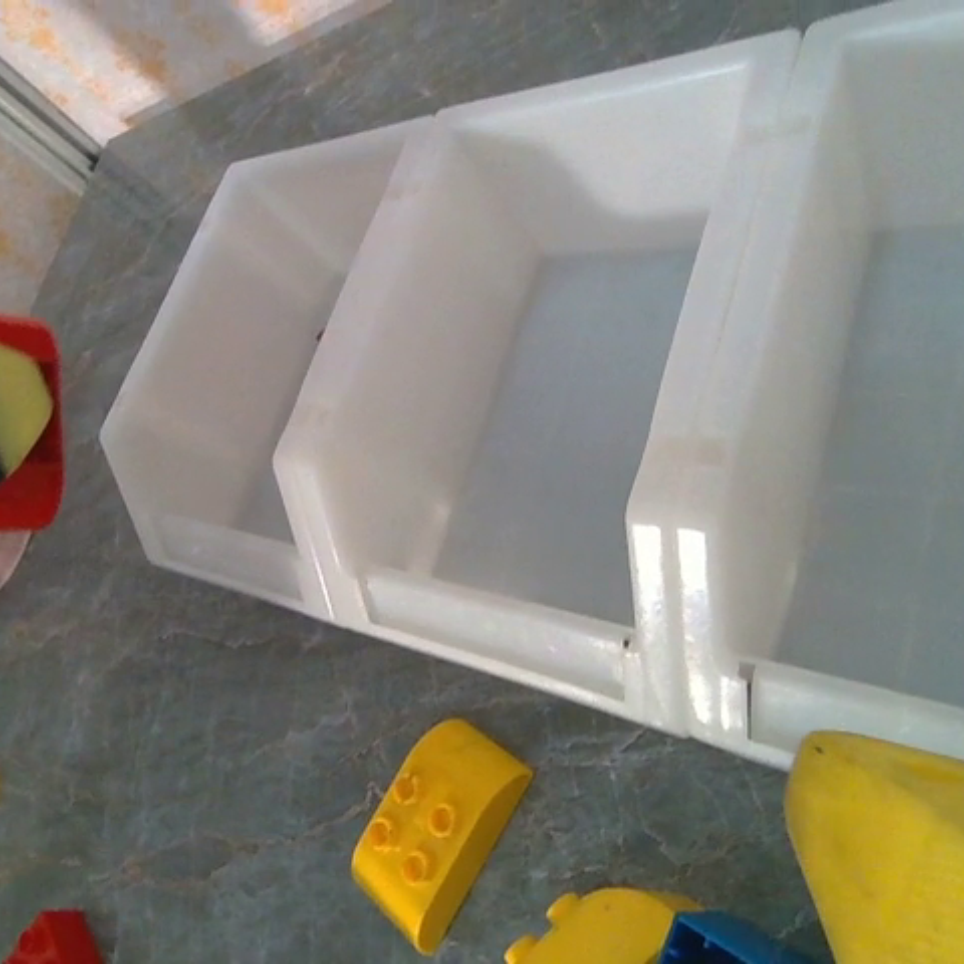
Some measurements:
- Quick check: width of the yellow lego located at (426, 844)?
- 0.036 m
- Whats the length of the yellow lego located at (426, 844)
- 0.060 m
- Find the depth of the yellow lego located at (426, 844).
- 0.234 m
